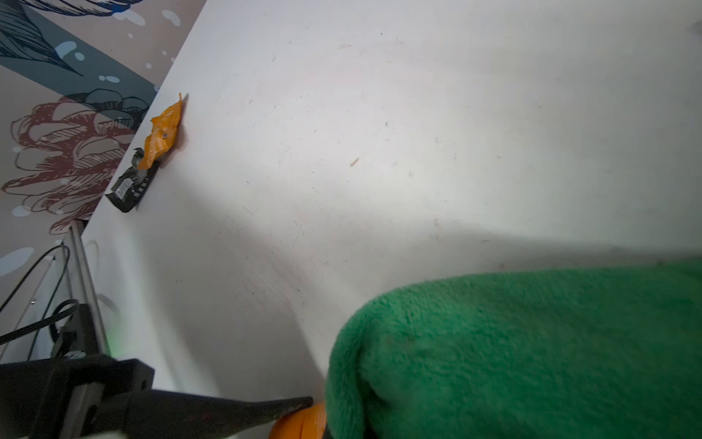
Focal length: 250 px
pixel (155, 116) z-depth ... 38 centimetres
pixel (444, 45) depth from viewpoint ... 15 centimetres
depth reading for pixel (228, 406) ... 10 centimetres
distance from pixel (214, 283) to pixel (464, 98) ... 22 centimetres
pixel (464, 98) depth from viewpoint ... 14 centimetres
pixel (611, 86) depth estimate ... 11 centimetres
